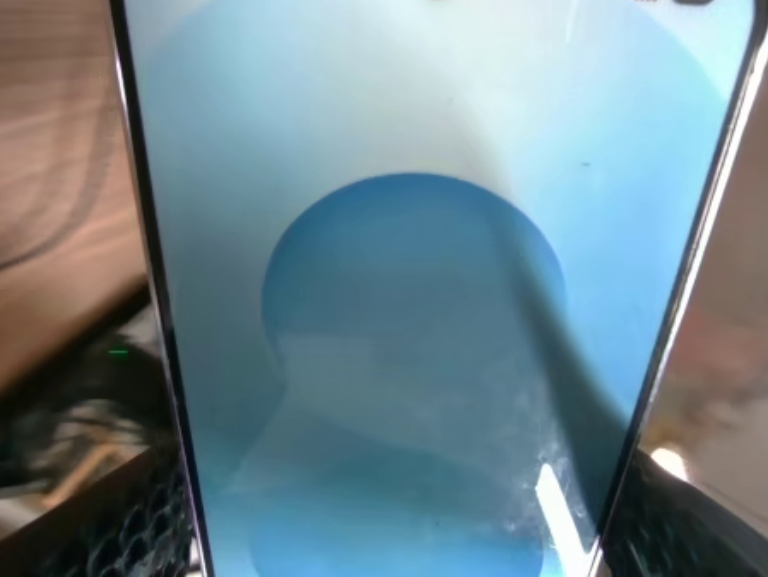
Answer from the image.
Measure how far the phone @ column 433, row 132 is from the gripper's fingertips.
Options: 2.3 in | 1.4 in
2.3 in
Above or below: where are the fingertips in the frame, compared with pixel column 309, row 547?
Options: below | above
above
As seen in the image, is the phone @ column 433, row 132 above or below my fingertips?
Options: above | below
above
